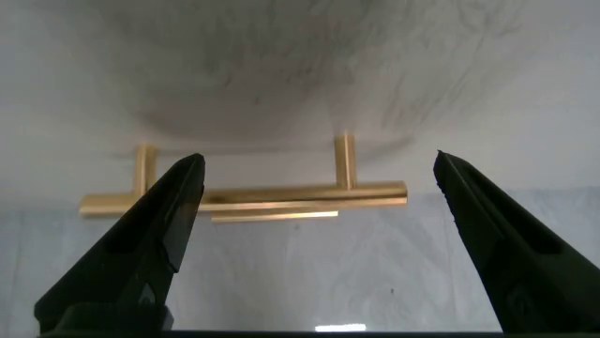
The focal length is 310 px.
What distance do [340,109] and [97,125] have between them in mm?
163

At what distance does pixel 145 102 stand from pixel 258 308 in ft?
1.527

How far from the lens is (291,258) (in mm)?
564

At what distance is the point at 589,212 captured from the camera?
59.8 cm

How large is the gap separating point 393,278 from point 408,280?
28mm

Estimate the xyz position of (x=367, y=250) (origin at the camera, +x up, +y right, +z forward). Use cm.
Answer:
(-15.3, 12.9, 57.3)

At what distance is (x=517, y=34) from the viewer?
0.135m

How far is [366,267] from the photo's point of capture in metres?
0.566

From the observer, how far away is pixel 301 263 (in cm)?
56.3

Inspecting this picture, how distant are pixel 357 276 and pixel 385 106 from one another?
437 mm

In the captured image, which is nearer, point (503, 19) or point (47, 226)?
point (503, 19)

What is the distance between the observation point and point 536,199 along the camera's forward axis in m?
0.601

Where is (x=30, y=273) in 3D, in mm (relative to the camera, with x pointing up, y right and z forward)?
(-191, -486, 550)

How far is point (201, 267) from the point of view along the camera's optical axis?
0.555m

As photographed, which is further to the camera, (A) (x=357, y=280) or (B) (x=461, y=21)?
(A) (x=357, y=280)

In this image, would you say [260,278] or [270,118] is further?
[260,278]

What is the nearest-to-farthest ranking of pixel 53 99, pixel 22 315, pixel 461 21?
pixel 461 21, pixel 53 99, pixel 22 315

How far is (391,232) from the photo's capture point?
1.908ft

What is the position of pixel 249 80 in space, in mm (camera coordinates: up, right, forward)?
(46, -25, 158)

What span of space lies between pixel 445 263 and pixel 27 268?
769 mm

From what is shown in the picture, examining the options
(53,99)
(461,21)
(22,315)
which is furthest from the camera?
(22,315)

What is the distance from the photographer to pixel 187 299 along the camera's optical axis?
0.542 metres

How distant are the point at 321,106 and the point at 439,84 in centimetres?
7.0
